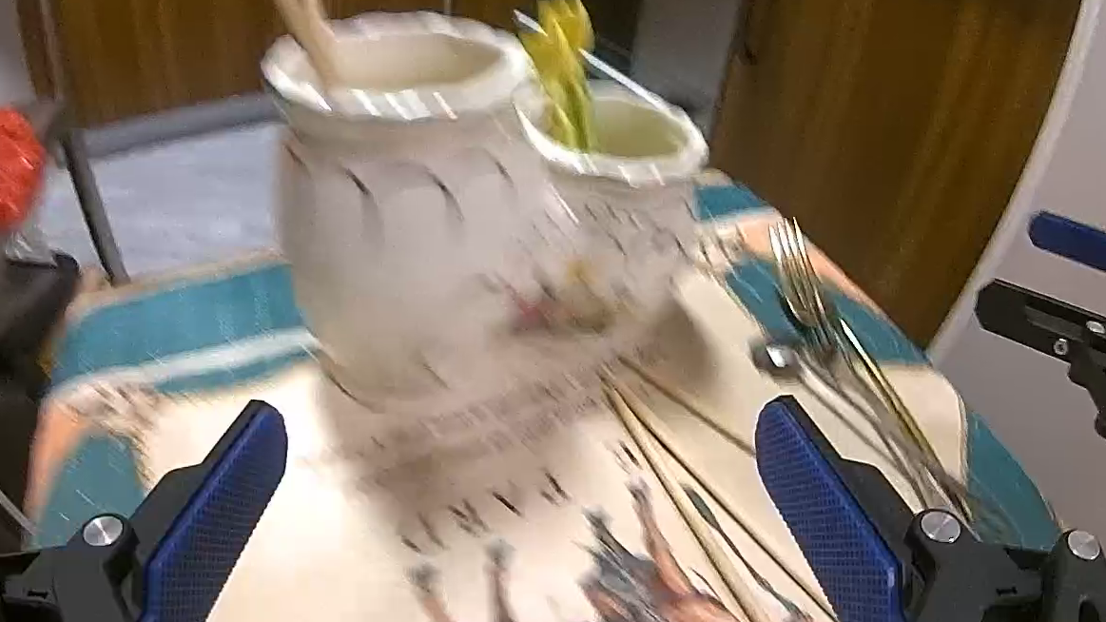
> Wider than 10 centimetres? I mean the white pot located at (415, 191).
No.
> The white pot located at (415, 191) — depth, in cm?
Approx. 16.0 centimetres.
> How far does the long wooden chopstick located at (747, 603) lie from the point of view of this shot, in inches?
Approx. 6.5 inches.
